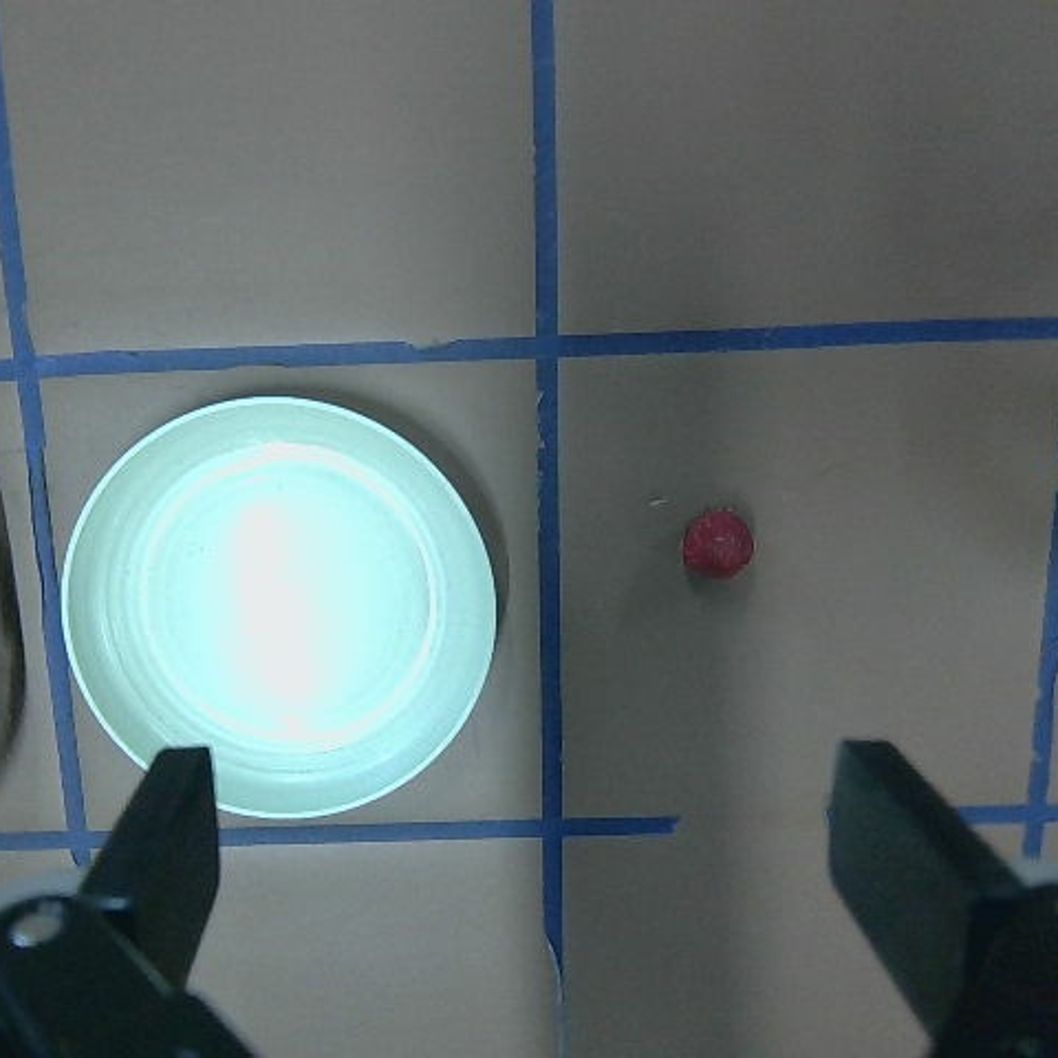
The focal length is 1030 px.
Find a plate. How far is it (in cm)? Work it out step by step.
Position in the image: (281, 578)
Edges: (85, 505), (473, 704)
Apparent span = √((473 − 85)² + (704 − 505)²) = 436 px
Physical span ≈ 19.7 cm
Depth = focal length × physical span / apparent span = 1030 × 19.7 / 436 = 46.5 cm
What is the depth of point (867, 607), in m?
0.49
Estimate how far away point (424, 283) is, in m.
0.46
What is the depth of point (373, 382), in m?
0.47
